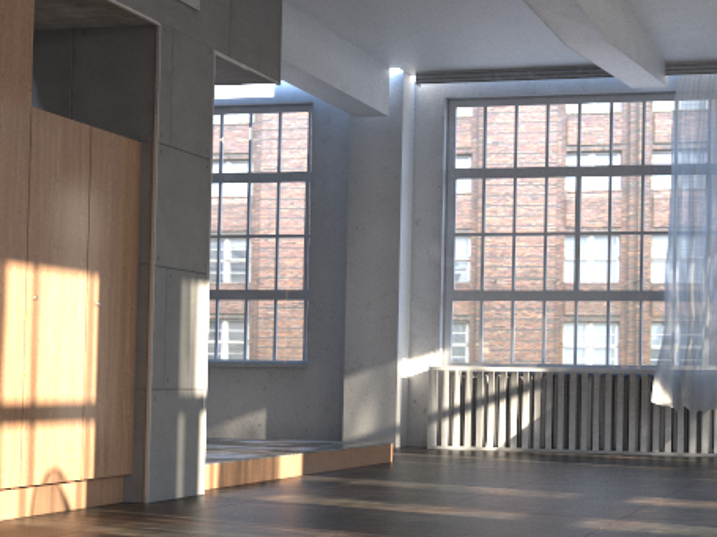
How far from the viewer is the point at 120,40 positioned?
8332 mm

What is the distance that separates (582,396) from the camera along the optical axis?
45.7 feet

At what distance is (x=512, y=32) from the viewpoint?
42.8 feet

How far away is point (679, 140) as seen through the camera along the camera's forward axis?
13867 mm

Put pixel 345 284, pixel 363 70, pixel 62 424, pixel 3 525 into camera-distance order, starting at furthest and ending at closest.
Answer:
pixel 345 284 > pixel 363 70 > pixel 62 424 > pixel 3 525

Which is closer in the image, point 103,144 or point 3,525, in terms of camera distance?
point 3,525

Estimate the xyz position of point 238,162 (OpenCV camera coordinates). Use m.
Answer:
(-1.30, -1.16, 15.90)

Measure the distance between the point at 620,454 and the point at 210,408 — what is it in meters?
4.73

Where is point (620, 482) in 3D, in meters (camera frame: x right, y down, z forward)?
(1.87, 1.54, 9.83)

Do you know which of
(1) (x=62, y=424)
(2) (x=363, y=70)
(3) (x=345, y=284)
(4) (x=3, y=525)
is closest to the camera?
(4) (x=3, y=525)

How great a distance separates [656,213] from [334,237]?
11.7 ft

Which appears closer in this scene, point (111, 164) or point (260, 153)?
point (111, 164)

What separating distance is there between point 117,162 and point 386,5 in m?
4.93

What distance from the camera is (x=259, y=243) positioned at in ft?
51.6

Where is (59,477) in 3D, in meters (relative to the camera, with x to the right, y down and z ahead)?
(-1.52, 1.08, 7.42)

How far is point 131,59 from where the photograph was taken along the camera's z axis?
8.30 m

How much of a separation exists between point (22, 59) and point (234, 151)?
874 cm

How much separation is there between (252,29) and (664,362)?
595 cm

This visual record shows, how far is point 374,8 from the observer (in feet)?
40.9

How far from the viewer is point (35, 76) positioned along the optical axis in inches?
335

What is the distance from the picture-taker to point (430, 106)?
15.2 metres

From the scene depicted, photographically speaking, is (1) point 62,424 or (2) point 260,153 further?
(2) point 260,153

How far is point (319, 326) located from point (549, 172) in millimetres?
3041
